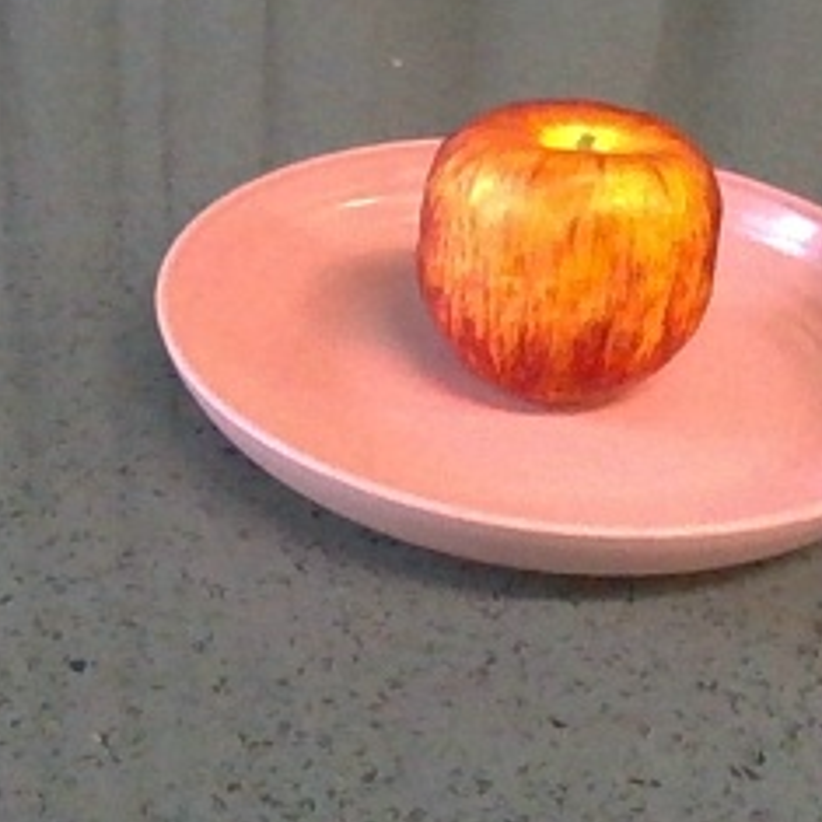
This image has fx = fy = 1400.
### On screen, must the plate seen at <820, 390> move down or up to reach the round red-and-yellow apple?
Up.

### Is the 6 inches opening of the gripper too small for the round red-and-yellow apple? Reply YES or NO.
NO.

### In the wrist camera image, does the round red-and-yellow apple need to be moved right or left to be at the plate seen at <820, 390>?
Right.

